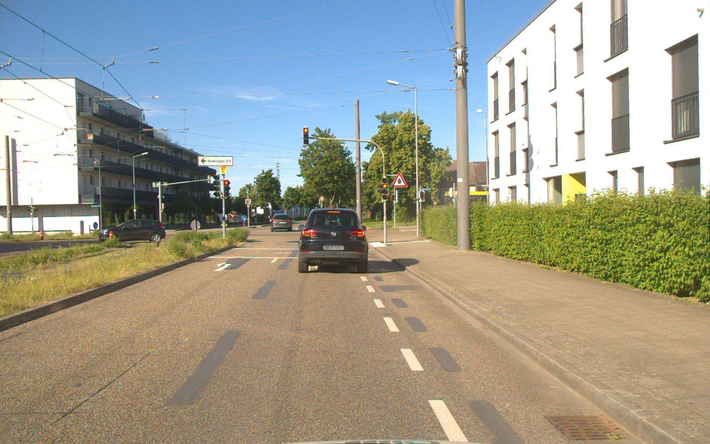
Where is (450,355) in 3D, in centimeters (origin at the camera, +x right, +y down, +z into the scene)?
(101, 146, 669)

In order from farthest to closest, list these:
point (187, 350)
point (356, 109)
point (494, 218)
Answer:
1. point (356, 109)
2. point (494, 218)
3. point (187, 350)

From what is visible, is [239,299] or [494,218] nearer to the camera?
[239,299]

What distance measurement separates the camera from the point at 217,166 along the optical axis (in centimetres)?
3029

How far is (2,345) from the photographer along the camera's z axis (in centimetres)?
683

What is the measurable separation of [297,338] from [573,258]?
27.3 ft

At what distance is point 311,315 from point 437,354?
2.79 metres

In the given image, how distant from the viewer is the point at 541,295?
32.8 ft

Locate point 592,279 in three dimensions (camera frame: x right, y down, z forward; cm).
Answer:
(466, 117, 1203)

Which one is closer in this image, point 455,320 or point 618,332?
point 618,332

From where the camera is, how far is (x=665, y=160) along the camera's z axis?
626 inches

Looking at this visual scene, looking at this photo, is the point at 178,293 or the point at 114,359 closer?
the point at 114,359

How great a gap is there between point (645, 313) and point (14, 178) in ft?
235

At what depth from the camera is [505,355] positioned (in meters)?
6.60

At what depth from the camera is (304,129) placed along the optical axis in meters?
30.5

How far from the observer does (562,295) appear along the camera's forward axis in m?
10.1

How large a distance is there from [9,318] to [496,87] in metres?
27.7

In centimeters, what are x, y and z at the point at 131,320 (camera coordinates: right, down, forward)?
(-328, 139, 853)

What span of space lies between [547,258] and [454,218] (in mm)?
9963

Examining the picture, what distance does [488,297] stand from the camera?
10159 mm

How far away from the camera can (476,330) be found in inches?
319

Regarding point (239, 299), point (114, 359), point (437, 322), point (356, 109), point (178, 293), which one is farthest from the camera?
point (356, 109)

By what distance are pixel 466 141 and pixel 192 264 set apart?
35.1ft
